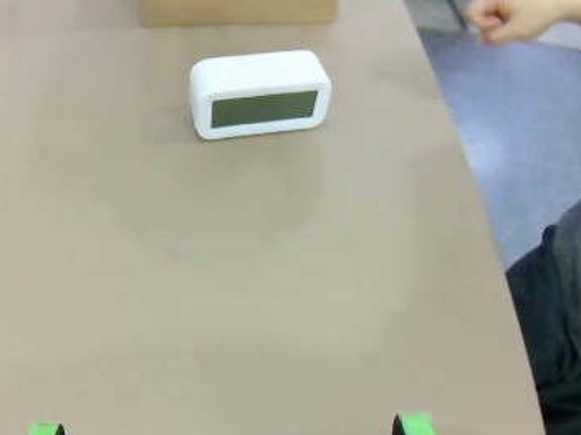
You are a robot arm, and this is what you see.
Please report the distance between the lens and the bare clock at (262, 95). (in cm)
I'd say 58.0 cm.
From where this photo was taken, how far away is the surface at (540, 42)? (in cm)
237.4 cm.
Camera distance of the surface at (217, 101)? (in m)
Roughly 0.570 m.
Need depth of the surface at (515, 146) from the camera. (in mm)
1992 mm.
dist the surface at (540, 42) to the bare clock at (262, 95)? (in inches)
approx 86.6 in
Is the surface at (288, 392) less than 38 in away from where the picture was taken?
yes
